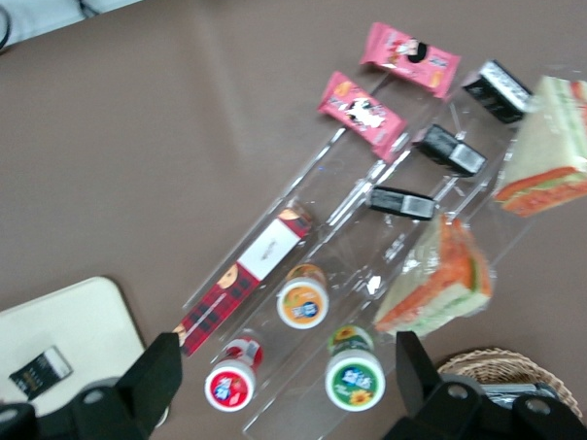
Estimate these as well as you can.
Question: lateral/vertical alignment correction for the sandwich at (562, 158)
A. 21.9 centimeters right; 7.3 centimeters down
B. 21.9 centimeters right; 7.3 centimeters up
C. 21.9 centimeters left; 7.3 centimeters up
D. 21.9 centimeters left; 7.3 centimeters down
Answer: B

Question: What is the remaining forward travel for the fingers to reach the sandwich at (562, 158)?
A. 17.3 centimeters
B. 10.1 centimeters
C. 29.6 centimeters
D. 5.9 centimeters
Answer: A

